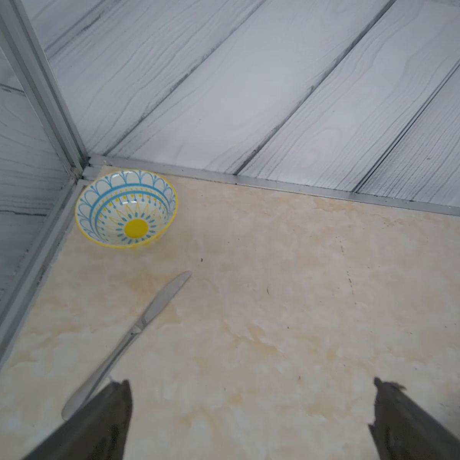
Q1. How far must you still advance to be level with the knife at x=153, y=310?
A1. approximately 18.0 cm

Q2. What's the distance between the gripper's fingertips and the patterned bowl at x=126, y=209?
A2. approximately 33.7 cm

Q3. Should you shift left or right to be lined up with the knife at x=153, y=310?
A3. left

